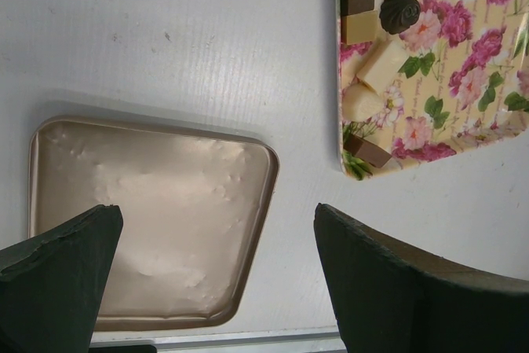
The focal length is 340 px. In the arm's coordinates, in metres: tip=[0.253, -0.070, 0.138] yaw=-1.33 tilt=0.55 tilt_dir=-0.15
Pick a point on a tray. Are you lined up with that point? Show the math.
Tray: at (187, 179)
Spot straight below the gripper: (180, 136)
Gap right in the picture ≈ 0.004 m
Gap up in the picture ≈ -0.037 m
Picture right, in the arm's axes = (cos(yaw), sin(yaw)) = (cos(-1.33), sin(-1.33)) = (0.238, -0.971)
Picture up, in the arm's axes = (-sin(yaw), cos(yaw)) = (0.971, 0.238)
Move = gap right · picture right + gap up · picture up = 0.004 · (0.238, -0.971) + (-0.037) · (0.971, 0.238) = (-0.035, -0.013) m
New position = tip + move = (0.253, -0.070) + (-0.035, -0.013) = (0.218, -0.083) m
Distance to move = √((-0.035)² + (-0.013)²) = 0.037 m
Lined up (within 0.02 m)? 0.037 ≥ 0.02, so no
